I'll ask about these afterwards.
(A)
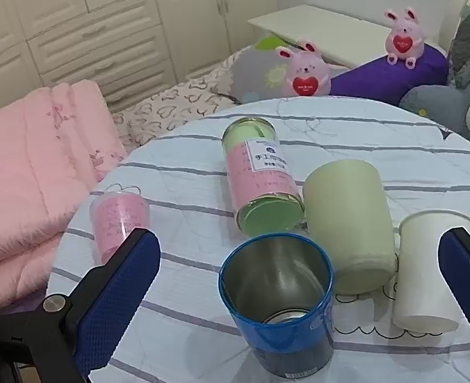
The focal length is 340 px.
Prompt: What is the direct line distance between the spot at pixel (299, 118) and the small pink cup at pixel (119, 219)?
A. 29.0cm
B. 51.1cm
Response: A.

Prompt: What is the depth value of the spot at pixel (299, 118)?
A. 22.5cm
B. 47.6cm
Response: B.

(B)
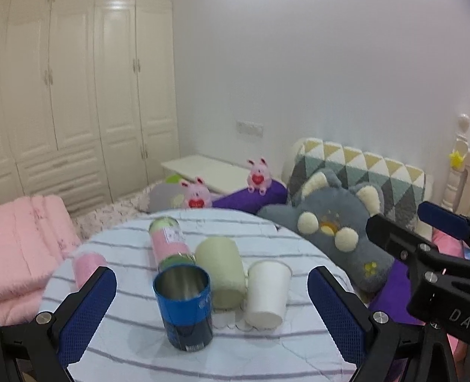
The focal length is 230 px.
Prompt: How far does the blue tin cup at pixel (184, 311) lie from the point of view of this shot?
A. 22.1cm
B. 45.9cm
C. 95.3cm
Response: A.

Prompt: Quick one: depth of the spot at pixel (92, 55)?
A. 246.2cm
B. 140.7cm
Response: B.

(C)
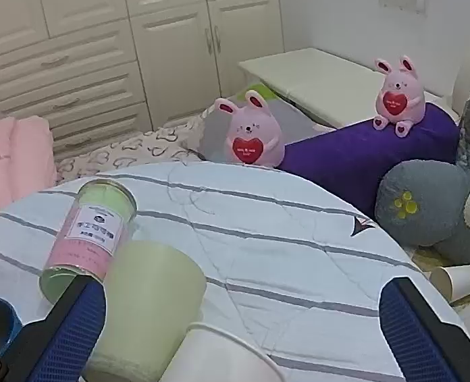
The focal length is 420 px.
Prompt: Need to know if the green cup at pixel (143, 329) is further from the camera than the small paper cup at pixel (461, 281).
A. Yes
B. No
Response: B.

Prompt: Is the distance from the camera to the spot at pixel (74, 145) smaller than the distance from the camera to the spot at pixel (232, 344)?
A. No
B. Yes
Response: A.

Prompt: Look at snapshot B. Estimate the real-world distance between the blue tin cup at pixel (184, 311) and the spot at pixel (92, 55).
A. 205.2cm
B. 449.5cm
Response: A.

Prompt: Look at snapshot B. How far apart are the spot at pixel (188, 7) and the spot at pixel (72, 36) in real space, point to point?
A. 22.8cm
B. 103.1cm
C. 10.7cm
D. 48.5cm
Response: B.

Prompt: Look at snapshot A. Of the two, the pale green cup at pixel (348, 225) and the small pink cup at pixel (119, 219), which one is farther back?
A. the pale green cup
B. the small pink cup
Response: B.

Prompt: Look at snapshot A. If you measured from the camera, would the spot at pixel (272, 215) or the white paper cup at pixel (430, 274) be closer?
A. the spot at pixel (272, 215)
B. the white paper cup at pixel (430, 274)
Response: B.

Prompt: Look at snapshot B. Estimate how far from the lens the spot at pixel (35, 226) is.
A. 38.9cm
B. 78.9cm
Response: B.

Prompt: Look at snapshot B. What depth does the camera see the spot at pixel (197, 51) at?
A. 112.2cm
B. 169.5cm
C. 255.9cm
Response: B.

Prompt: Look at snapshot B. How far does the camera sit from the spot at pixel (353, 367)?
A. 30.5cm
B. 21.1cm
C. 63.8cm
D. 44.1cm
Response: B.

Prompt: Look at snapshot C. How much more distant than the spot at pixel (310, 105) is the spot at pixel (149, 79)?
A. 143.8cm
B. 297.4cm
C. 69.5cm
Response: C.

